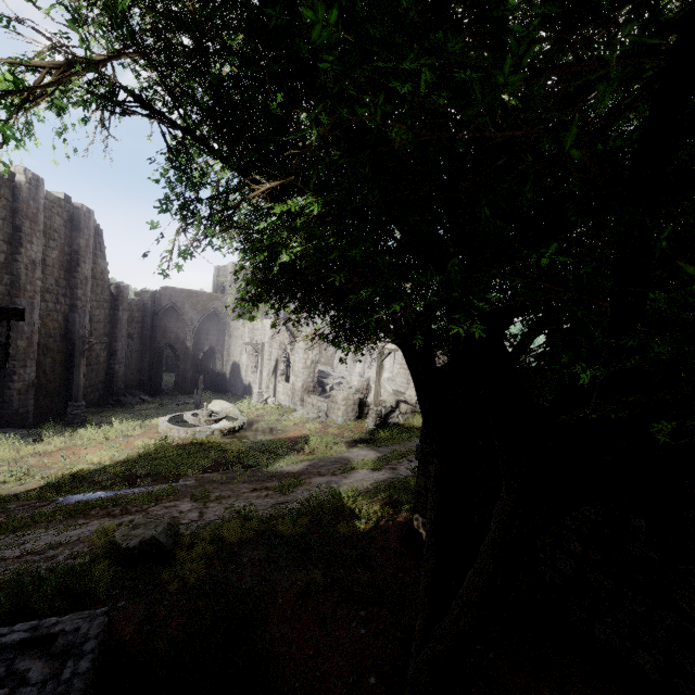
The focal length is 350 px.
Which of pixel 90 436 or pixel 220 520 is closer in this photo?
pixel 220 520

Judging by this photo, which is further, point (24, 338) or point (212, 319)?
point (212, 319)

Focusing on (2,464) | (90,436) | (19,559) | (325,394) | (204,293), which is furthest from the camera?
(204,293)

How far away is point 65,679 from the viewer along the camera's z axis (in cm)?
438

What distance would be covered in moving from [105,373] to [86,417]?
7326mm

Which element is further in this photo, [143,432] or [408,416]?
[408,416]

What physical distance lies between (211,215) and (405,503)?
10644mm

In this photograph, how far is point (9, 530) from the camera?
8.30 meters

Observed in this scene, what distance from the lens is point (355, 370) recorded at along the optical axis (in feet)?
135

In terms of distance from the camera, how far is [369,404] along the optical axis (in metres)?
22.4

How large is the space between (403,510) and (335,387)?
22402 mm

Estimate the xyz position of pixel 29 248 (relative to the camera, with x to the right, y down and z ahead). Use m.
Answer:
(-15.20, -4.75, 16.62)

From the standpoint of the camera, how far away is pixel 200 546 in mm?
8180

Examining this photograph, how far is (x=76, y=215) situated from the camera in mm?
20172

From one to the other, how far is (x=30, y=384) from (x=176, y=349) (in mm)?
15630

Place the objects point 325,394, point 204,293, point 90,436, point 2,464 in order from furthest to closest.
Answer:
point 204,293, point 325,394, point 90,436, point 2,464

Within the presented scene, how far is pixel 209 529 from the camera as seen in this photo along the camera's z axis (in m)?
9.07

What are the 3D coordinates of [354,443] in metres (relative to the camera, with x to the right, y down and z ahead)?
(0.35, 4.73, 17.09)

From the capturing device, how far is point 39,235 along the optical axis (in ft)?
56.3

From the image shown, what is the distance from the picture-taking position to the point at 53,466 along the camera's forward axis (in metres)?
12.5

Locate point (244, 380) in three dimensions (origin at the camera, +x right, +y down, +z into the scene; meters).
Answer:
(-9.45, 3.05, 31.98)

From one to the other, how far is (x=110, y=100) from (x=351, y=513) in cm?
1052

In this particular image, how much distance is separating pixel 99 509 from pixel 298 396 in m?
15.1
